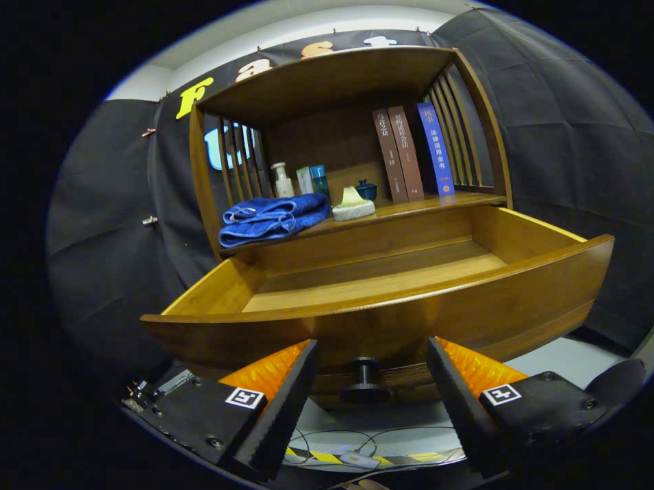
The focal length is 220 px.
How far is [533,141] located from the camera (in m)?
0.493

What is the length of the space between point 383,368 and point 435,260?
301 mm

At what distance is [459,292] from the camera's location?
0.115 metres

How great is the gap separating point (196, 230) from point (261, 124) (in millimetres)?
862

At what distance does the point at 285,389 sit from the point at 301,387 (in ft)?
0.059

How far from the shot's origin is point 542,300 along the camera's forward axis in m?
0.104

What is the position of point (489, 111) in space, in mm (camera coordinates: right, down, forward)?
(245, -263, 230)

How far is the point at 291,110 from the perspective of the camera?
0.539 meters

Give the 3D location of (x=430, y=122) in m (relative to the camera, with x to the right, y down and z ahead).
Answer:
(0.213, -0.326, 0.394)

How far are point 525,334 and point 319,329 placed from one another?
0.167 metres

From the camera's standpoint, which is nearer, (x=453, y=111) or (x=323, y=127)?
(x=453, y=111)

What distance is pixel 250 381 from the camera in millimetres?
84

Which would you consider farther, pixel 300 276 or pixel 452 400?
pixel 300 276

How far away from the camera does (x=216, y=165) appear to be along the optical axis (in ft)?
3.332

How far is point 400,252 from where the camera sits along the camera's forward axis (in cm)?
44.9

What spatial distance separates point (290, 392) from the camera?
0.258 ft

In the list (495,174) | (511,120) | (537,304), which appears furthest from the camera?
(511,120)

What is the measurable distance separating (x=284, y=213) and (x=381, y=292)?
0.218m

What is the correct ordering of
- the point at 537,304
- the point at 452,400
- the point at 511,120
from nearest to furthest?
the point at 452,400, the point at 537,304, the point at 511,120

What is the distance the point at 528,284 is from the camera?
104mm

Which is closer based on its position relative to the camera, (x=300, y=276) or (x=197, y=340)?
(x=197, y=340)

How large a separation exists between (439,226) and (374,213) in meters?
0.156

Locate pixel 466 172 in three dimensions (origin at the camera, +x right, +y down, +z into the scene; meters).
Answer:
(0.301, -0.196, 0.409)
